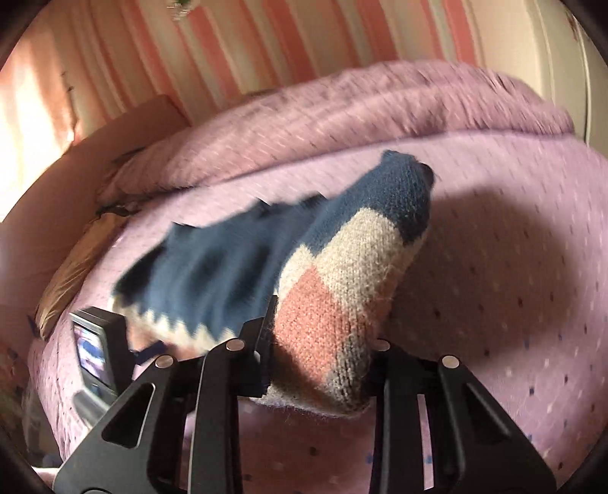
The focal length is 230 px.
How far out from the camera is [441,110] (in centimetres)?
44.7

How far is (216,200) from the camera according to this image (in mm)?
592

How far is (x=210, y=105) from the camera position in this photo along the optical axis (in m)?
1.47

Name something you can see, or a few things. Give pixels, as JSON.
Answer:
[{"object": "sweater", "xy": [331, 304]}]

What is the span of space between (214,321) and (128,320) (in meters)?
0.19

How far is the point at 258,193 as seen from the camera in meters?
0.53

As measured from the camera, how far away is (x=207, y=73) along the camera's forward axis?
127.1 centimetres

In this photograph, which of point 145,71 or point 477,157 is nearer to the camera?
point 477,157

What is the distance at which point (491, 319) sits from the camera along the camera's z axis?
17.8 cm

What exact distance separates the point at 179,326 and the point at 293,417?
19.8 cm

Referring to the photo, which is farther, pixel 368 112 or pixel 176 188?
pixel 176 188

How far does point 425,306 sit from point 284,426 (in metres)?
0.19

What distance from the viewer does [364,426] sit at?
0.517 ft

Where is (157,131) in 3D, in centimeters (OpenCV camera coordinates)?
(-106.9, -81.8, 133.2)

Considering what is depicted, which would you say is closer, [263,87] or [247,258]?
[247,258]

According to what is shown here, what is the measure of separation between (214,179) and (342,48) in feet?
3.75

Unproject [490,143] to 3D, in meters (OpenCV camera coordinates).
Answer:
(0.440, -0.237, 0.389)

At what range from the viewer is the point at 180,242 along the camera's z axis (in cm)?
41.5
